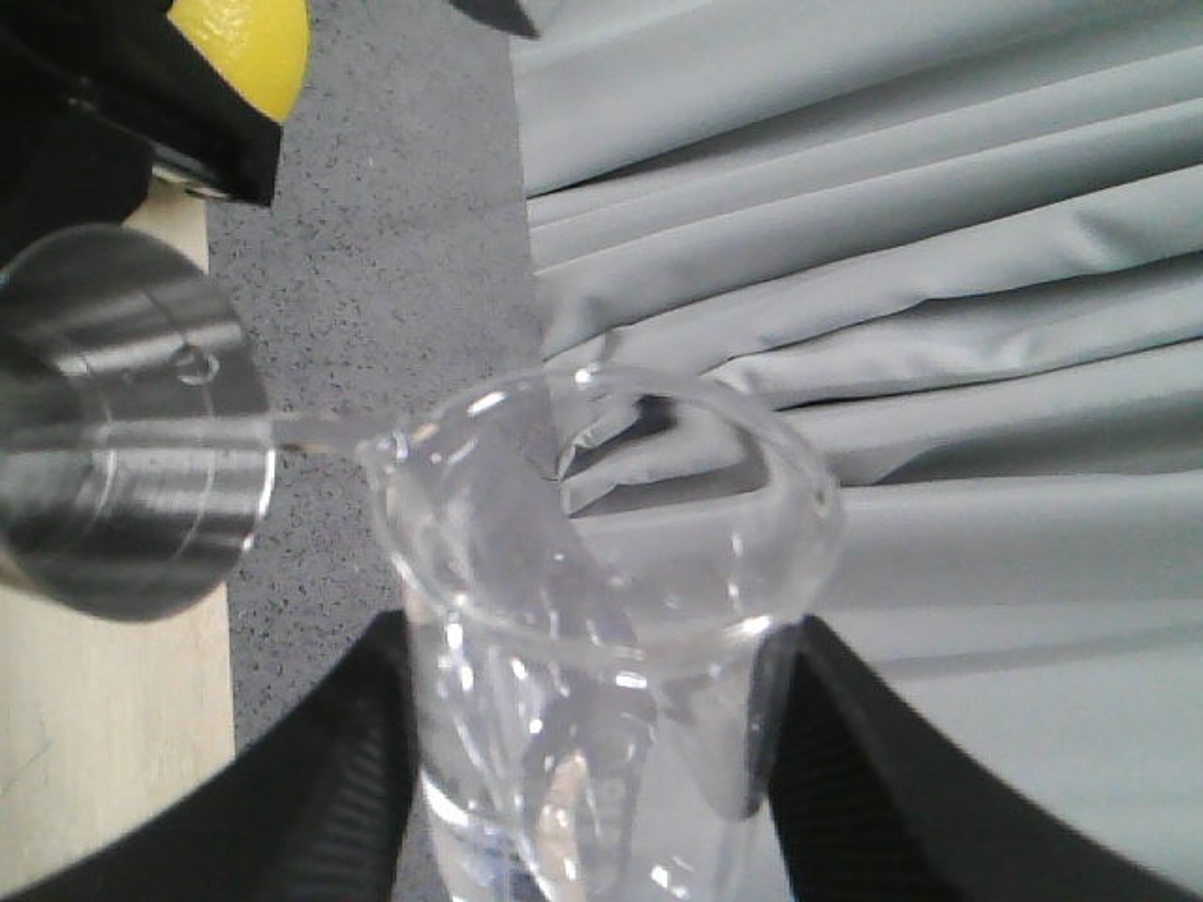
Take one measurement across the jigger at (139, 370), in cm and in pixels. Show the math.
Physical span ≈ 4.4 cm
Edges: (139, 232), (139, 621)
Span in pixels = 621 - 232 = 389 px
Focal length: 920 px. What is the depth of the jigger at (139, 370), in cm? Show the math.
Distance from the camera = focal length * physical span / span in pixels = 920 * 4.4 / 389 = 10.4 cm
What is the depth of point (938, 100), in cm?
58.2
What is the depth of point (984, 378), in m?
0.53
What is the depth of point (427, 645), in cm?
7.8
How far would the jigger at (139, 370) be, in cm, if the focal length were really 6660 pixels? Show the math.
Distance from the camera = focal length * physical span / span in pixels = 6660 * 4.4 / 389 = 75.3 cm
